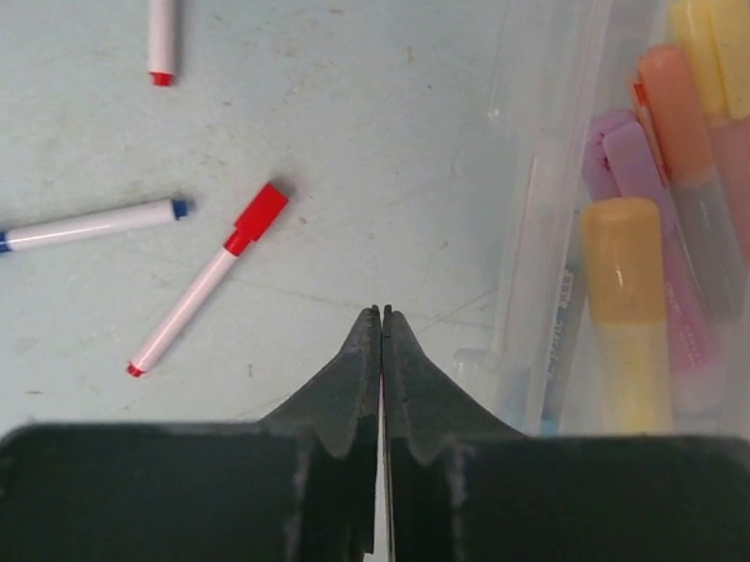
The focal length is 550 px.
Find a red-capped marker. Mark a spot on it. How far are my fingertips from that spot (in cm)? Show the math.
Where the fingertips would meet: at (381, 319), depth ≈ 14.9 cm
Red-capped marker: at (261, 212), depth ≈ 23.9 cm
Forward = object depth - fingertip depth = 23.9 - 14.9 = 9.0 cm
Right of the fingertips ≈ -5.3 cm
Down from the fingertips ≈ -3.6 cm
Total distance = sqrt(forward^2 + right^2 + down^2) = sqrt(9.0^2 + (-5.3)^2 + (-3.6)^2) = 11.0 cm
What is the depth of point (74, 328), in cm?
24.3
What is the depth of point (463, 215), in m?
0.268
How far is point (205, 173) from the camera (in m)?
0.242
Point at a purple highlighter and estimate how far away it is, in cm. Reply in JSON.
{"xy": [619, 162], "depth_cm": 16.5}
